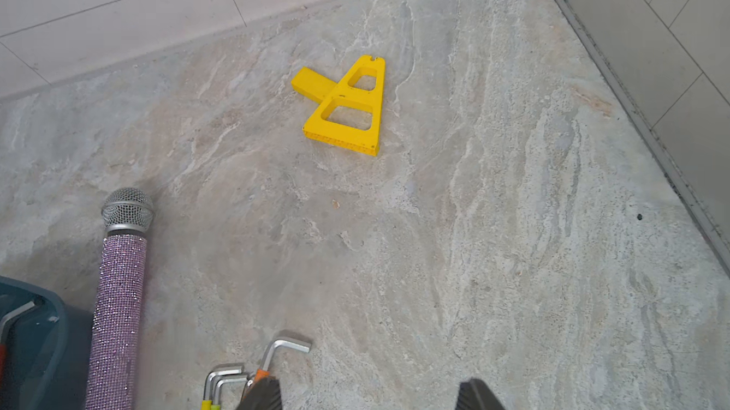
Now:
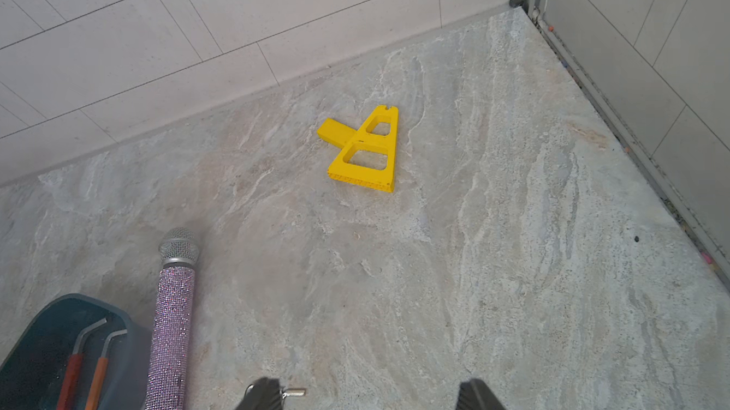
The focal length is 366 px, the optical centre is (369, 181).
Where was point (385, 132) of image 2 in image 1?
[370, 86]
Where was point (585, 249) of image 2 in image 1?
[585, 227]
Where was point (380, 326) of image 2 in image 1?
[361, 306]
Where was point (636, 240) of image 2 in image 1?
[639, 218]
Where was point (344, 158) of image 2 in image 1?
[322, 114]
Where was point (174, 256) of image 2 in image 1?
[121, 222]
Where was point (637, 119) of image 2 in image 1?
[643, 87]
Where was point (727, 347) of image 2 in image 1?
[726, 333]
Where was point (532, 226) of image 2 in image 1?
[530, 199]
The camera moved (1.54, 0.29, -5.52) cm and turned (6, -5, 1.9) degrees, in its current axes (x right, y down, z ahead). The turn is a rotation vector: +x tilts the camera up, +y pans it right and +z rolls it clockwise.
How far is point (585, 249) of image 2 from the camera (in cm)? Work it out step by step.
Match in image 1: (585, 227)
Lens distortion: small
Without the rotation = (585, 227) rotated by (-6, 5, -1.9) degrees = (637, 262)
Shift in x = 637 - 585 = 52 px
Pixels from centre = 637 - 369 = 268 px
Depth = (focal length · move right - pixels from centre · move ahead) / shift = (366 · 1.54 - 268 · (-5.52)) / 52 = (563.64 - (-1479.36)) / 52 = 2043 / 52 = 39.3 cm
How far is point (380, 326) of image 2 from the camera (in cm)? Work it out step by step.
Match in image 1: (361, 306)
Lens distortion: small, but non-square pixels can throw off triangulation
Estimated depth ≈ 40.4 cm
